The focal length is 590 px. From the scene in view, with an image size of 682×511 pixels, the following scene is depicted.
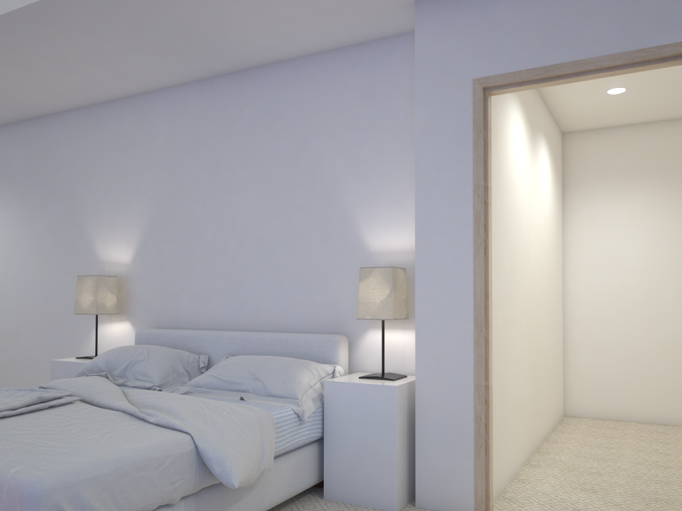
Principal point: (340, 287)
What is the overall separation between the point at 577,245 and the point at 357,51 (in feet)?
9.23

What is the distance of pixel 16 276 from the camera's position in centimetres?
489

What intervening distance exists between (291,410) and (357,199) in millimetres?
1291

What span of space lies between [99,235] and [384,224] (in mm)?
2336

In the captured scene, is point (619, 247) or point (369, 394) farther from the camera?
point (619, 247)

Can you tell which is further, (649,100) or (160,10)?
(649,100)

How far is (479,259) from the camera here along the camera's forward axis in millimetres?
2752

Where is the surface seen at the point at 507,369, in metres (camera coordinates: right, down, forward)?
(0.91, 0.45, 3.25)

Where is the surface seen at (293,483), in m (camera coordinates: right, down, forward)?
(-0.23, 0.94, 2.82)

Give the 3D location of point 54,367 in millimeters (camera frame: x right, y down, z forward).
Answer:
(-1940, 546, 4001)

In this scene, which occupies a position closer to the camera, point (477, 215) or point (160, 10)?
point (477, 215)

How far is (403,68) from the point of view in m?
3.28

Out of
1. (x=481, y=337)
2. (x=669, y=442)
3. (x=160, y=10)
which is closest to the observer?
(x=481, y=337)

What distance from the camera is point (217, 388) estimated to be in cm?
316

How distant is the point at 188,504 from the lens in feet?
7.19

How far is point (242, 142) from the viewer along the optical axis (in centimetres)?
380

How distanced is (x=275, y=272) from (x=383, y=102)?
3.93 ft

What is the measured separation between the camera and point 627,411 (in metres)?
4.95

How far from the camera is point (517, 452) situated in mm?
3468

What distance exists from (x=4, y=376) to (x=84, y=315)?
1114 millimetres

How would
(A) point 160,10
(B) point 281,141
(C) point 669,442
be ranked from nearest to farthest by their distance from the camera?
1. (A) point 160,10
2. (B) point 281,141
3. (C) point 669,442

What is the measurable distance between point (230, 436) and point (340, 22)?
2.22m

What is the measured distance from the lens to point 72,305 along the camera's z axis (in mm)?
4550
